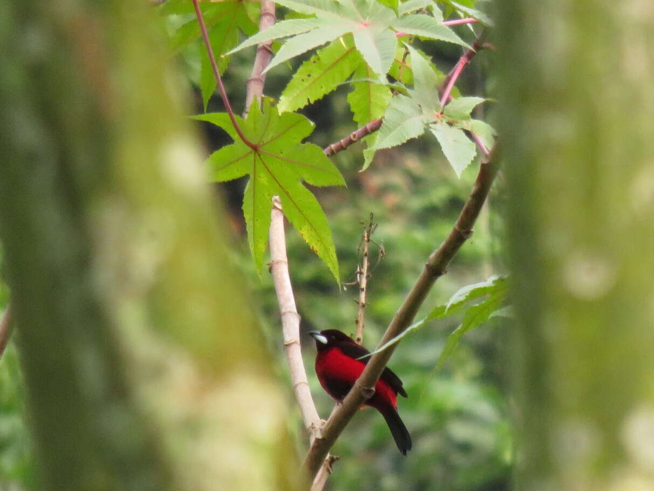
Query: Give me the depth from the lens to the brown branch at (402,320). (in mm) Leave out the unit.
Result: 2065
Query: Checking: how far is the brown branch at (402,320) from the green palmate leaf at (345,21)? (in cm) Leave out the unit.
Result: 35
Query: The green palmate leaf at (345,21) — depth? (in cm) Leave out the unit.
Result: 211
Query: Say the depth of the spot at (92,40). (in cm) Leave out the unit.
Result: 163
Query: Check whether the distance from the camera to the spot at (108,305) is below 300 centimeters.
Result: yes
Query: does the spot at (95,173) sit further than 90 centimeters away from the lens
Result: yes
